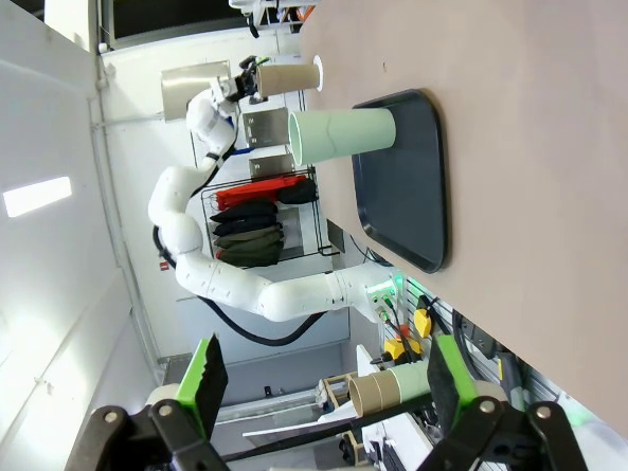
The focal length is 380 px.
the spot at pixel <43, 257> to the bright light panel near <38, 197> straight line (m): 0.44
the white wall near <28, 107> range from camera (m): 2.13
